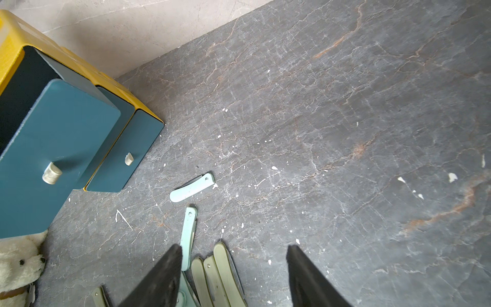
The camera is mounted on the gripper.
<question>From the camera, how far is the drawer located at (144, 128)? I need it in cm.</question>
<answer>About 35.7 centimeters.</answer>
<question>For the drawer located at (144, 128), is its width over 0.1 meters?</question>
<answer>No.</answer>
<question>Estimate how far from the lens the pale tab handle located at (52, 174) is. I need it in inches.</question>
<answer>About 7.2 inches.</answer>
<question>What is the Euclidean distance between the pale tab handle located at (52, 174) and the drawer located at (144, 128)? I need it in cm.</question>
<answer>About 18.9 centimeters.</answer>
